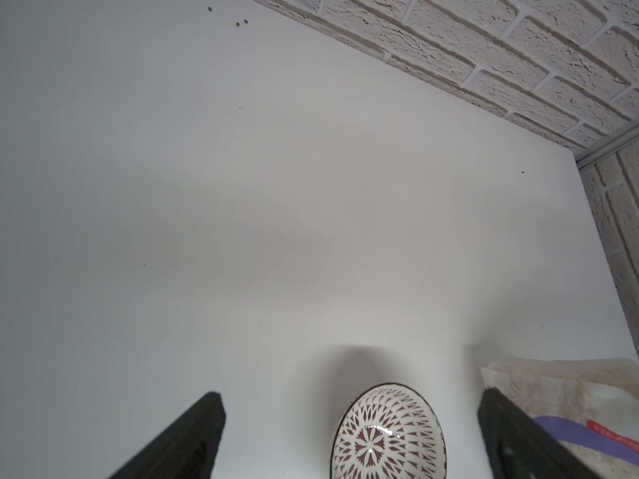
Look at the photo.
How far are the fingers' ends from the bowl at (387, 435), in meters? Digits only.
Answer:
0.217
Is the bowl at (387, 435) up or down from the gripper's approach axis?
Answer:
down
